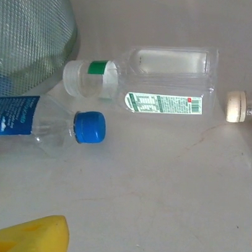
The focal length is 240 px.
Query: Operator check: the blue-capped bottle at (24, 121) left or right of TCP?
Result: Left.
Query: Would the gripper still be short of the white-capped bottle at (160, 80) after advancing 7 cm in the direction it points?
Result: Yes.
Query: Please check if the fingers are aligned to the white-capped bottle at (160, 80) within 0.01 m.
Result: No.
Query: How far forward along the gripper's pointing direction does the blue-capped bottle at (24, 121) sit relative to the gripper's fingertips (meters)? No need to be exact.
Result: 0.12 m.
